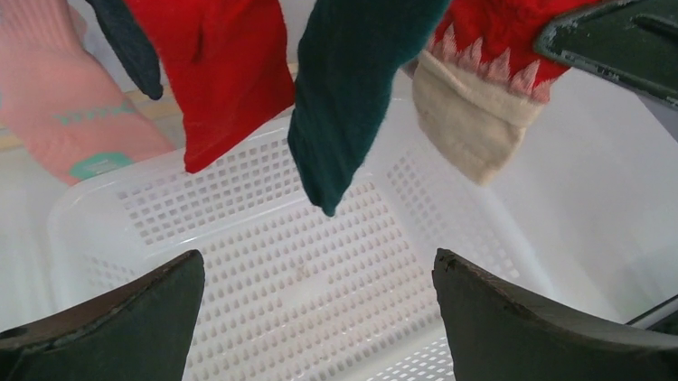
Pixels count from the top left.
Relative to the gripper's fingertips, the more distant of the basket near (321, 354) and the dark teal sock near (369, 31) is the basket.
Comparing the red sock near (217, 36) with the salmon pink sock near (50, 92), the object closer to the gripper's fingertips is the red sock.
